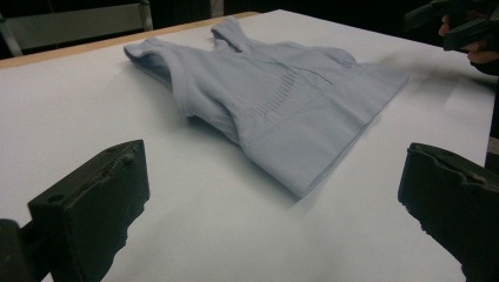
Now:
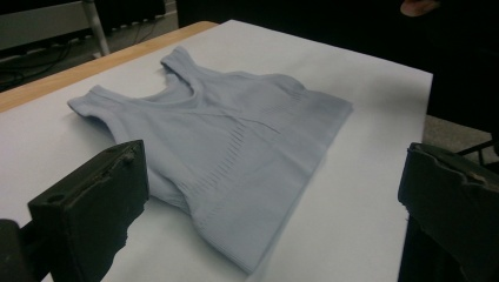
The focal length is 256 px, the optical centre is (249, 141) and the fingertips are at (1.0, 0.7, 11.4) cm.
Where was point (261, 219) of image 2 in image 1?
[312, 152]
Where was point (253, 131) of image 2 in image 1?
[305, 78]
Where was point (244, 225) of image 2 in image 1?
[294, 153]
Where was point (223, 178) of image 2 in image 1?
[272, 111]
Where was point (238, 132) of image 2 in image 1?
[289, 77]
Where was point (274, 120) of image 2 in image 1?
[327, 74]
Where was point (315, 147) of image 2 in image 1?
[370, 104]
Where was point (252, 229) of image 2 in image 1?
[302, 159]
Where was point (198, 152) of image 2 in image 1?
[247, 88]
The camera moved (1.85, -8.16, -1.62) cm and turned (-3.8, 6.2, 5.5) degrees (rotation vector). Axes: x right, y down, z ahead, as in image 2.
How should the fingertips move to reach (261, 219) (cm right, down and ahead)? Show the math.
Same point in image 1: (312, 152)
Lens distortion: small
With the camera's turn undone = (312, 152) rotated by (3.8, -6.2, -5.5) degrees = (283, 130)
Disparity in y = 130 - 219 = -89 px
Pixels from centre = 130 - 141 = -11 px
Depth = (focal length * move down - pixels from centre * move ahead) / disparity = (256 * (-8.16) - (-11) * (-1.62)) / (-89) = (-2088.96 - 17.82) / (-89) = -2106.78 / (-89) = 23.7 cm
Right of the camera = (x - centre x) * depth / focal length = (261 - 249) * 23.7 / 256 = 1.1 cm
Down from the camera = (y - centre y) * depth / focal length = (219 - 141) * 23.7 / 256 = 7.2 cm
Offset = (right, down, depth) - fingertips = (1.1, 7.2, 23.7) - (1.0, 0.7, 11.4) = (0.1, 6.5, 12.3) cm
Between the fingers? no
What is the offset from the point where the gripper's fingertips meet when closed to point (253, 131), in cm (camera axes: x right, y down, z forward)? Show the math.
Same point in image 1: (305, 78)
Lens distortion: small
With the camera's turn undone = (305, 78) rotated by (3.8, -6.2, -5.5) degrees = (270, 57)
Disparity in y = 57 - 131 = -74 px
Pixels from centre = 57 - 141 = -84 px
Depth = (focal length * move down - pixels from centre * move ahead) / disparity = (256 * (-8.16) - (-84) * (-1.62)) / (-74) = (-2088.96 - 136.08) / (-74) = -2225.04 / (-74) = 30.1 cm
Right of the camera = (x - centre x) * depth / focal length = (253 - 249) * 30.1 / 256 = 0.5 cm
Down from the camera = (y - centre y) * depth / focal length = (131 - 141) * 30.1 / 256 = -1.2 cm
Offset = (right, down, depth) - fingertips = (0.5, -1.2, 30.1) - (1.0, 0.7, 11.4) = (-0.5, -1.9, 18.7) cm
Between the fingers? no
